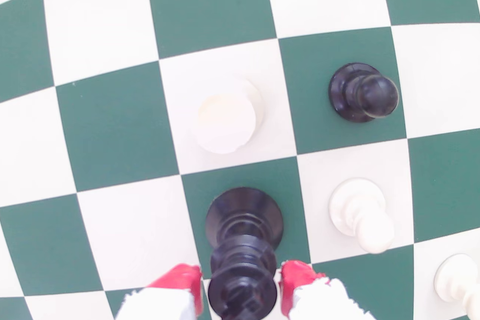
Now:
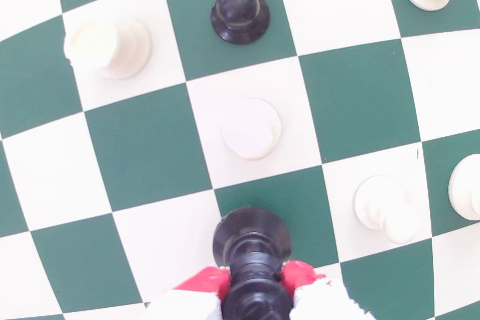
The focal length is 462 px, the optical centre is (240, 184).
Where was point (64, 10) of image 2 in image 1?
[161, 57]
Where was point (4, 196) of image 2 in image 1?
[75, 252]
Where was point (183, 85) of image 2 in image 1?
[294, 158]
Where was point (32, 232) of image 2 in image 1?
[107, 291]
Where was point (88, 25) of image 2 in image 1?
[220, 95]
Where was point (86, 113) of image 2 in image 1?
[184, 176]
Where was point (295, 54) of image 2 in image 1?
[405, 136]
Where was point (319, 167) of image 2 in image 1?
[411, 246]
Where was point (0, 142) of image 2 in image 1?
[75, 194]
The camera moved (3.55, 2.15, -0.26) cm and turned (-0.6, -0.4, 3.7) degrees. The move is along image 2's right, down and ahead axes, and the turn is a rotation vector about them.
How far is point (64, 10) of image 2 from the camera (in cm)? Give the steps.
Same point in image 1: (161, 57)
Lens distortion: too large to triangulate
Depth by eye ≈ 13.9 cm
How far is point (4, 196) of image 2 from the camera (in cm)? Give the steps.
Same point in image 1: (75, 252)
Lens distortion: too large to triangulate
Depth by eye ≈ 15.6 cm
